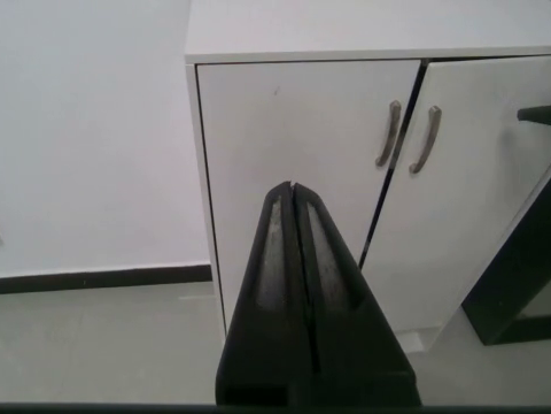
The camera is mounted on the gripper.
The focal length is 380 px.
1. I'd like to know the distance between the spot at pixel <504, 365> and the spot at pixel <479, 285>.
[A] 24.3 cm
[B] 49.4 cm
A
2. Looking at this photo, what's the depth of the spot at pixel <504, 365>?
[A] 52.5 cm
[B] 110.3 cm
B
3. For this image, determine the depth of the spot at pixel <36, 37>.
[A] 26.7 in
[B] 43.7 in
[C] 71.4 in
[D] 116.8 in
A
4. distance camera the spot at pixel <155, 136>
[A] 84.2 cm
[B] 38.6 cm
A
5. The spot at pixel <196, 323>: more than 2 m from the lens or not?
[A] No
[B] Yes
A
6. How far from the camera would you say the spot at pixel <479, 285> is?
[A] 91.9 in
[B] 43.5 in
B
